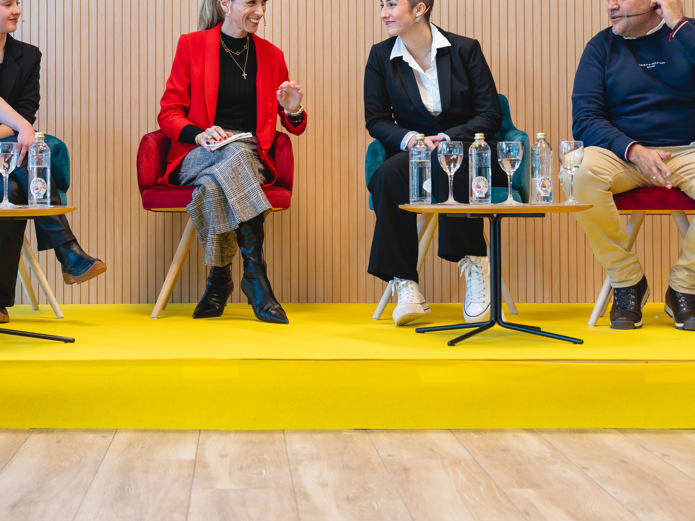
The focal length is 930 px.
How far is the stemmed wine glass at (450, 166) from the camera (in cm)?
298.0
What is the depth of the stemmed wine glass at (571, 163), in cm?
305.9
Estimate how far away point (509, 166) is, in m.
3.055
